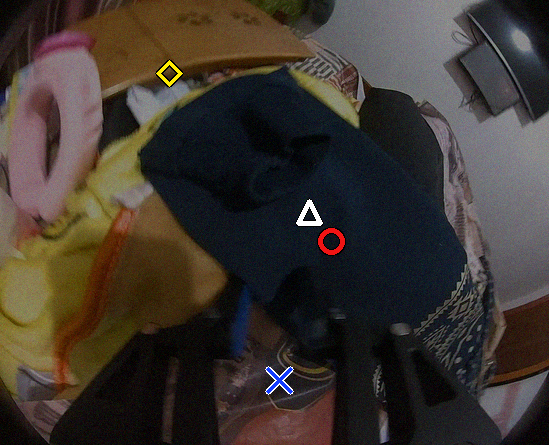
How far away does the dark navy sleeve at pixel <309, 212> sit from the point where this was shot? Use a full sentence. The range from the camera to the dark navy sleeve at pixel <309, 212> is 4.3 inches.
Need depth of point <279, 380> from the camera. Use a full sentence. The image puts point <279, 380> at a depth of 4.8 inches.
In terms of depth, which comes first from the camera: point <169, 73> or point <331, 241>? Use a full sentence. Between point <169, 73> and point <331, 241>, the one that comes first in depth is point <331, 241>.
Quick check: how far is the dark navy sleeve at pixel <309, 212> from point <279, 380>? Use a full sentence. From the dark navy sleeve at pixel <309, 212> to point <279, 380> it is 4.8 inches.
